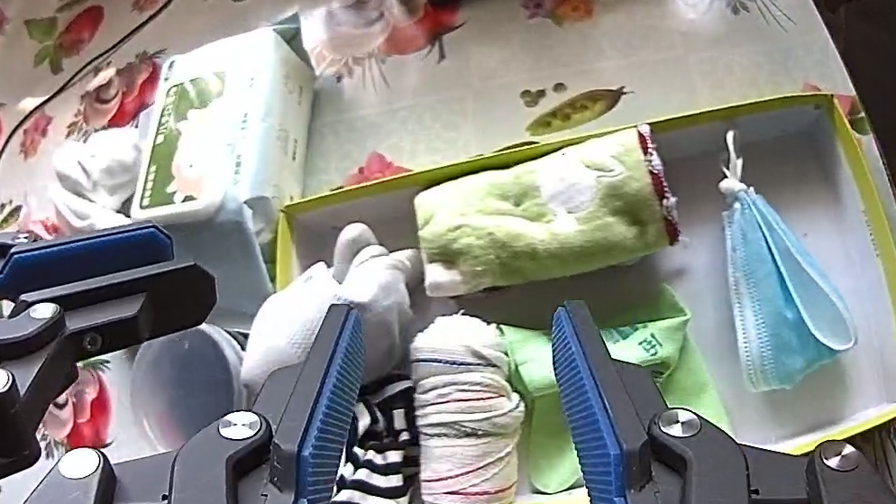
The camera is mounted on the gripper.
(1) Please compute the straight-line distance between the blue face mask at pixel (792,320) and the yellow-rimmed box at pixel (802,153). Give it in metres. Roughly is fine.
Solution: 0.09 m
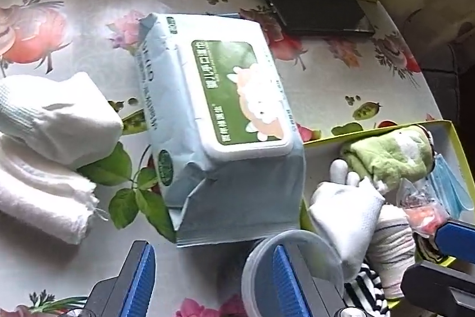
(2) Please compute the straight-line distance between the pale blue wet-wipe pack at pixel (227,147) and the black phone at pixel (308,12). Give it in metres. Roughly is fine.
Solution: 0.27 m
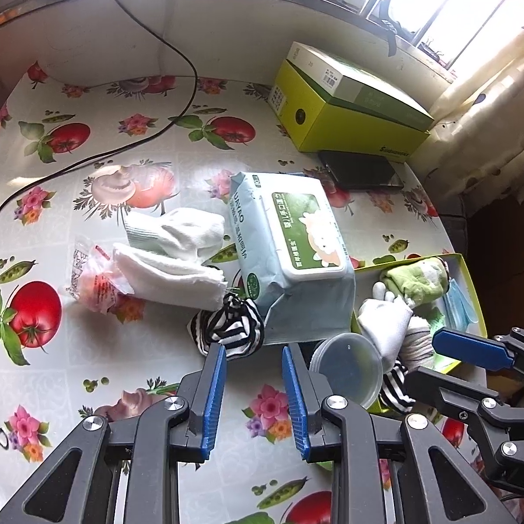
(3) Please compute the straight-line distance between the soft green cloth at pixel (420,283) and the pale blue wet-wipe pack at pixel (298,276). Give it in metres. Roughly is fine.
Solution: 0.19 m
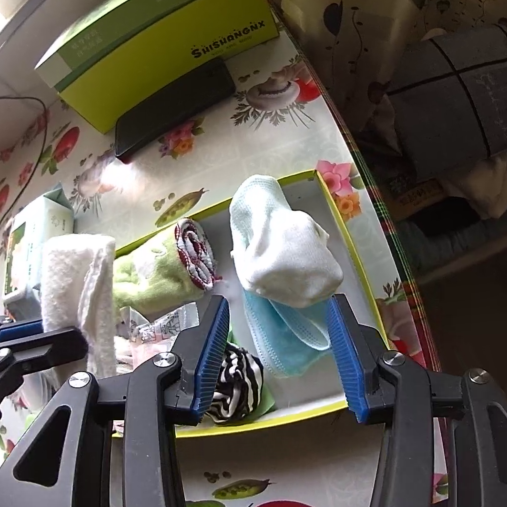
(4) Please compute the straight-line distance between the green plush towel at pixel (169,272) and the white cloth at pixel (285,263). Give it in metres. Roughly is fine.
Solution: 0.09 m
